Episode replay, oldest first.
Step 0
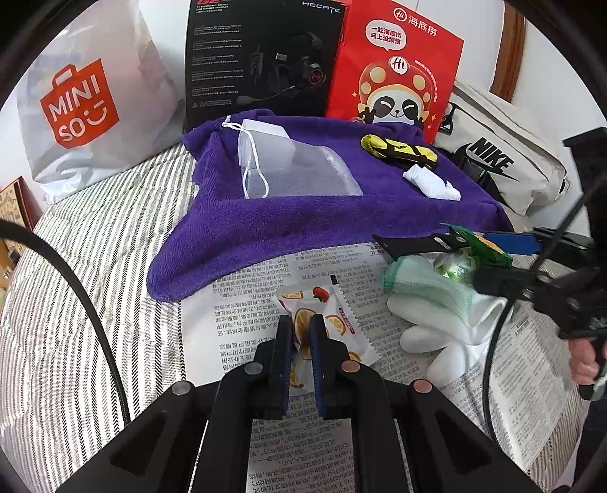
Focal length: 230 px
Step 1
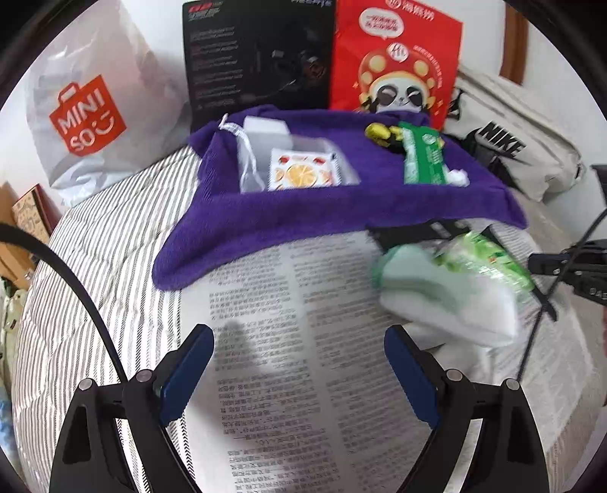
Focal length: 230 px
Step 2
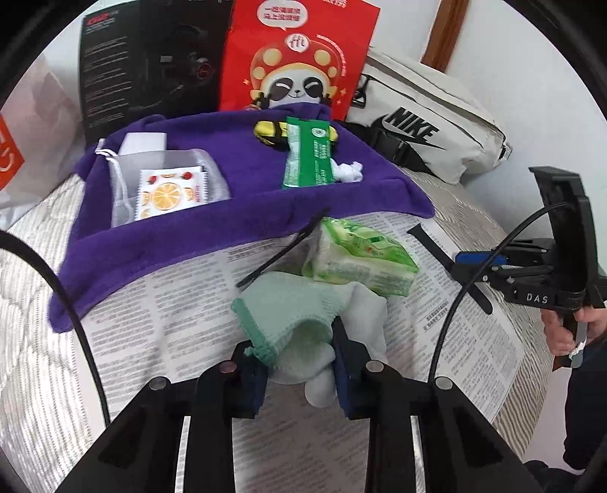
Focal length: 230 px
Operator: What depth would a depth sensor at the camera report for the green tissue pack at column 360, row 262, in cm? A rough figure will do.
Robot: 15 cm
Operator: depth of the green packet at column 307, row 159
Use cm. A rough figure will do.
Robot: 24 cm
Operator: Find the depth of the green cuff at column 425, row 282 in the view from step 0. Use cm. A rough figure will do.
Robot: 12 cm
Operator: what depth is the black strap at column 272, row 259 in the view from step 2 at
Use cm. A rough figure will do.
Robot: 18 cm
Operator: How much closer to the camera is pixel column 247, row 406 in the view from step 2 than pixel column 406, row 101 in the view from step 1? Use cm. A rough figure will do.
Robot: 22 cm
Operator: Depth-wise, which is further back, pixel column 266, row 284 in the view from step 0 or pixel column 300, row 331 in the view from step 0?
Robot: pixel column 266, row 284 in the view from step 0
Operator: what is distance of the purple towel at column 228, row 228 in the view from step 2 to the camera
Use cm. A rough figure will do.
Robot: 16 cm
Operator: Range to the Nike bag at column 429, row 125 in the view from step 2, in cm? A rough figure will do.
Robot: 31 cm
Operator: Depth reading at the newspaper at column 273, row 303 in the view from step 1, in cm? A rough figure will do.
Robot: 14 cm
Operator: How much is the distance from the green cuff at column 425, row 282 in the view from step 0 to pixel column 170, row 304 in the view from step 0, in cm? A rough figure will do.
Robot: 15 cm
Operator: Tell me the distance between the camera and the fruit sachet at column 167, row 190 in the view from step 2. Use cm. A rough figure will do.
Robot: 17 cm
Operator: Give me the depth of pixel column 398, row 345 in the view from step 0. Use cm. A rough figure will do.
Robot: 13 cm
